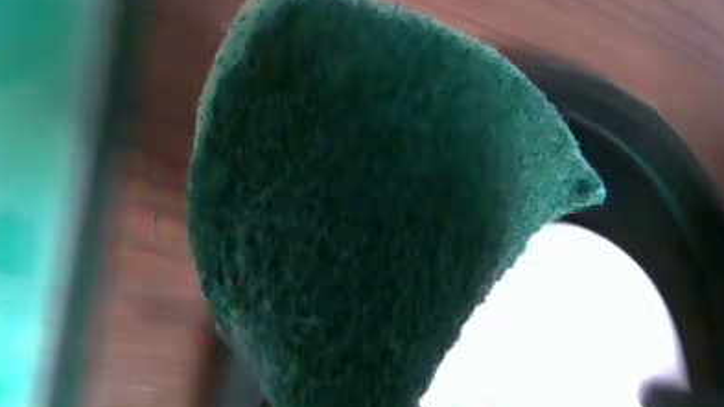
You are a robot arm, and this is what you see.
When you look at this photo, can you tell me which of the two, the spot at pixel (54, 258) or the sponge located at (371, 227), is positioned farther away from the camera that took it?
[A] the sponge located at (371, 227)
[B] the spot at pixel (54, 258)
[B] the spot at pixel (54, 258)
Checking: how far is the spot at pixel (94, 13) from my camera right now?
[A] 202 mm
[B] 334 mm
[A] 202 mm
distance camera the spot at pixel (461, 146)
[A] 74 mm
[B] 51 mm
[A] 74 mm
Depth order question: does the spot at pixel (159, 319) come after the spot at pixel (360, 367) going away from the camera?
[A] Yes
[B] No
[A] Yes
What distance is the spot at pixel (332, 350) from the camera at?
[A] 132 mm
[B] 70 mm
[B] 70 mm
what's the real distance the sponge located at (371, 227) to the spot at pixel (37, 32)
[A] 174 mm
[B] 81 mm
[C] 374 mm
[A] 174 mm
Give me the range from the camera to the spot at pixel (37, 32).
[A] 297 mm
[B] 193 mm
[B] 193 mm
